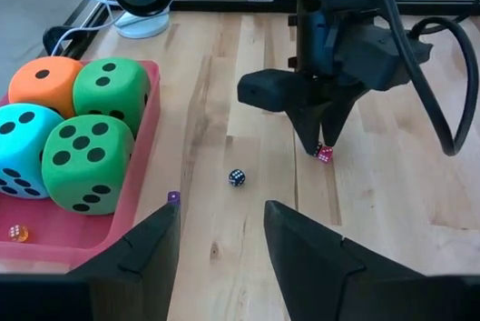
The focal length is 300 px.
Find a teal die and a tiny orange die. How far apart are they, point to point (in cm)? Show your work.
Teal die: pixel (12, 149), depth: about 28.4 cm
Tiny orange die: pixel (16, 232), depth: about 30.3 cm
Difference across the image: about 8.5 cm
Depth difference = 30.3 - 28.4 = 1.9 cm
Distance = sqrt(difference across the image^2 + depth difference^2) = sqrt(8.5^2 + 1.9^2) = 8.7 cm
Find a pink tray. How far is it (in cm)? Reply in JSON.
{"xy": [132, 205], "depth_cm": 31.1}
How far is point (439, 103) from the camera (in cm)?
39.3
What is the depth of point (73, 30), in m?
0.500
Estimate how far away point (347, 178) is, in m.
0.333
